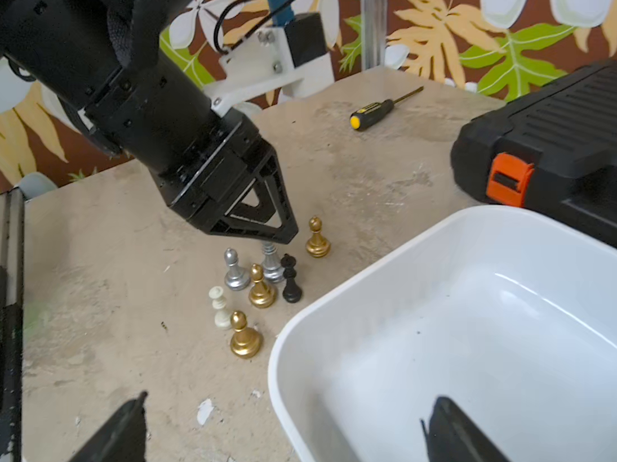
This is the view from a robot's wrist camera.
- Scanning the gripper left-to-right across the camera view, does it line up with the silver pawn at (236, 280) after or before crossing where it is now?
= before
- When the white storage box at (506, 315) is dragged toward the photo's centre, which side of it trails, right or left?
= right
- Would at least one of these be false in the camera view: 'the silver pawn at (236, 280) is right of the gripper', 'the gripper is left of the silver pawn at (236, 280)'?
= yes
